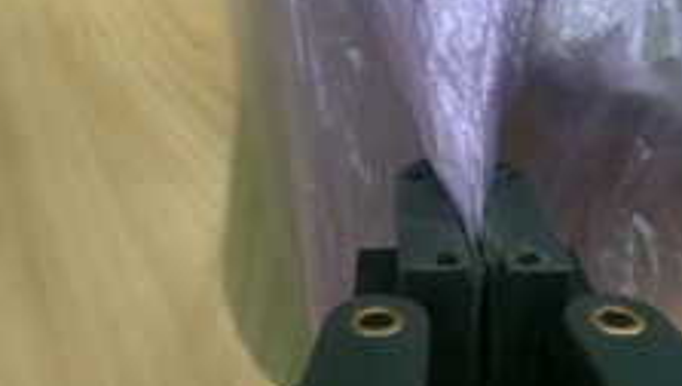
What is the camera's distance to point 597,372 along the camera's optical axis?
6.0 centimetres

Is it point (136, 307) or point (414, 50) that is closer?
point (414, 50)

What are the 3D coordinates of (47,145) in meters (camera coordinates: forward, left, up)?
(0.311, 0.131, 0.022)

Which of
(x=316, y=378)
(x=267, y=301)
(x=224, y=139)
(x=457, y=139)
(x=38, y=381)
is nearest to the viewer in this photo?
(x=316, y=378)

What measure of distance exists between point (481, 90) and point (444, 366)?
4.1 centimetres

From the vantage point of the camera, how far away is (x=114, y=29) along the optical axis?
1.224 ft

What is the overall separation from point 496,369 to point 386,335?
1.8cm

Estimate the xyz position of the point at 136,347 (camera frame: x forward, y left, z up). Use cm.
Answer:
(26.0, 7.6, -5.8)

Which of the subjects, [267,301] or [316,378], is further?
[267,301]

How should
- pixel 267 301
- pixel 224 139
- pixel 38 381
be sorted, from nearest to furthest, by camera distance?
pixel 38 381 < pixel 267 301 < pixel 224 139

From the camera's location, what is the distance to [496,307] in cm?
7.8

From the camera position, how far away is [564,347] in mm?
67

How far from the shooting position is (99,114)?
1.085ft

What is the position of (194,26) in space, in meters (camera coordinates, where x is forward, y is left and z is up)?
(0.393, 0.085, 0.098)

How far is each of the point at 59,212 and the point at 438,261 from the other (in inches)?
9.67

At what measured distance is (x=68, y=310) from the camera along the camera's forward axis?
0.862ft

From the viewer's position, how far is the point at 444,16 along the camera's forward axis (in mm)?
105

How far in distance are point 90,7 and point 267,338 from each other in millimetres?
222

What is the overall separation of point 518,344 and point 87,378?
210mm

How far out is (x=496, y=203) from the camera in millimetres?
90

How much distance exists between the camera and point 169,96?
0.350m

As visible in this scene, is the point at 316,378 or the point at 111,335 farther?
the point at 111,335
